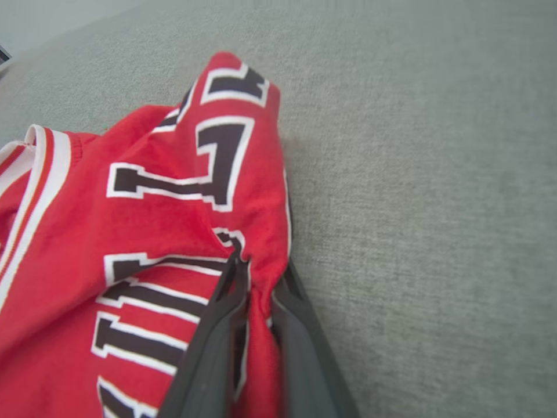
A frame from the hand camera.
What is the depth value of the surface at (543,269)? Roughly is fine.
I'd say 8 cm.
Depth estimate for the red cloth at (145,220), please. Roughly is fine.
9 cm or so.
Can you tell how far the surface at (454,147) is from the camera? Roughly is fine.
11 cm, roughly.
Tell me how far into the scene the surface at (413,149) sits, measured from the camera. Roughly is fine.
Roughly 11 cm.
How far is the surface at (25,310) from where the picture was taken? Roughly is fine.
9 cm, roughly.
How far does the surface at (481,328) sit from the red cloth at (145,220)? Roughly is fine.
Close to 10 cm.
